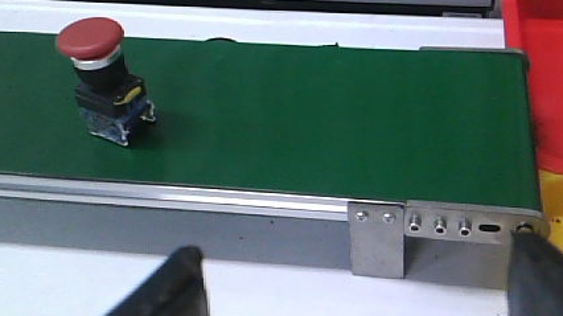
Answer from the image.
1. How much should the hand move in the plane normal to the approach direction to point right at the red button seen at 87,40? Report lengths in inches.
left by 6.2; down by 1.0
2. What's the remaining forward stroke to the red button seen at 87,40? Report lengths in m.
0.274
